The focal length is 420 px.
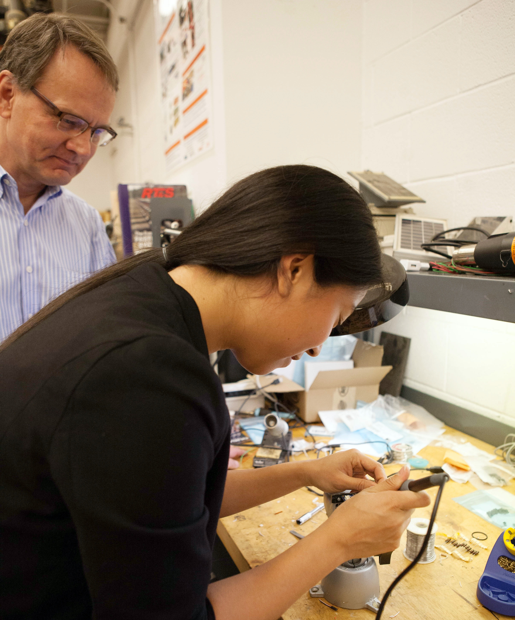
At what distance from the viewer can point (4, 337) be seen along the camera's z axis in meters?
1.24

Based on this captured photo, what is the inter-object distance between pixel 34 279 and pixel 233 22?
121 cm

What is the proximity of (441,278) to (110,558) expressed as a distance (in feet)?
2.69

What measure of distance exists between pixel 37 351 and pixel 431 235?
1185 mm

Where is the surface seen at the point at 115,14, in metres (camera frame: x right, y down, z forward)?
(-1.18, -2.46, 3.46)

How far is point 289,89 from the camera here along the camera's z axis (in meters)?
1.70

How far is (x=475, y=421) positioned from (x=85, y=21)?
4917mm

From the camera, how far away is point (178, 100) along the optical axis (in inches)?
89.7

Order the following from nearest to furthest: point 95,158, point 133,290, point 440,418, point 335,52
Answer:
point 133,290
point 440,418
point 335,52
point 95,158

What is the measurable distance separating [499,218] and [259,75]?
1066 mm

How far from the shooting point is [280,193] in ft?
2.14

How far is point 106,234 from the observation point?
1633 millimetres

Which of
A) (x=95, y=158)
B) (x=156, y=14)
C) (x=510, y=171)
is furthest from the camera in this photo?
(x=95, y=158)

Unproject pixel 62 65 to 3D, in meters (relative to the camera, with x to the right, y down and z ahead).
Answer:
(-0.52, -0.65, 1.10)

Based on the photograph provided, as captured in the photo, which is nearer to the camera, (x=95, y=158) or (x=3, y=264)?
(x=3, y=264)

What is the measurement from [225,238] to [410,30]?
136 centimetres

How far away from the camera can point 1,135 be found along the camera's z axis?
1.22 m

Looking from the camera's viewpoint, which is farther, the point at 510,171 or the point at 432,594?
the point at 510,171

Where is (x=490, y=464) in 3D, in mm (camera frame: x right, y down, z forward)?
(637, 425, 1141)

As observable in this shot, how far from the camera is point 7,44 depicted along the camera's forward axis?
115 centimetres

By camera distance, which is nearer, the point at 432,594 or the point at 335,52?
the point at 432,594

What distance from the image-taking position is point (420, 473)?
1117mm

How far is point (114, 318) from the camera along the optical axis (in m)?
0.53
